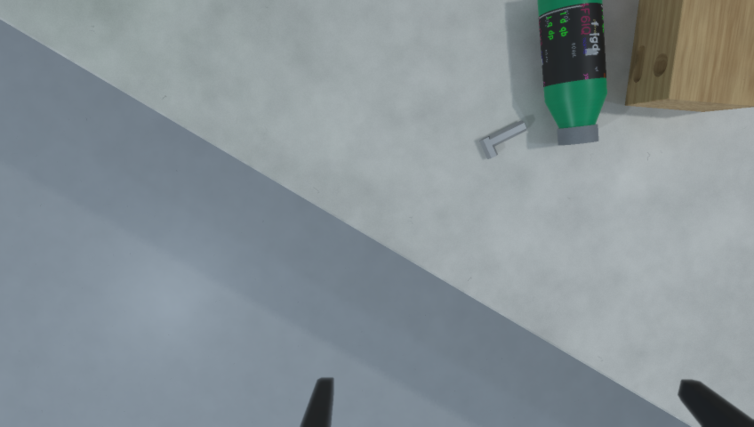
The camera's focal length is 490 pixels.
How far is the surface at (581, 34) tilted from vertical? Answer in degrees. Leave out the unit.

83

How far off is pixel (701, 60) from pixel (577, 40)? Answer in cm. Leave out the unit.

9

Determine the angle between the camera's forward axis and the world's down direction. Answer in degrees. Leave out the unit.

8

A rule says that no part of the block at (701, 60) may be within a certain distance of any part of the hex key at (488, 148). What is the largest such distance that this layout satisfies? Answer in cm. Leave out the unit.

9

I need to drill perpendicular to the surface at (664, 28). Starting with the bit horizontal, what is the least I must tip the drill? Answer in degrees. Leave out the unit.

0

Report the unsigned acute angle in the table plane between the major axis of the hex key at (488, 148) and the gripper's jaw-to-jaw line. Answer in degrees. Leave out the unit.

27

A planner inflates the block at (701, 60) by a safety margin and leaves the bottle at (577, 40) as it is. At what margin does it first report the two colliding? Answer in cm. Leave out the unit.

3

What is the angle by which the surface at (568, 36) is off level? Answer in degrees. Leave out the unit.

29

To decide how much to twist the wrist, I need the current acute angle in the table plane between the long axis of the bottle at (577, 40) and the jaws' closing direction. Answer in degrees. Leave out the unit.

82

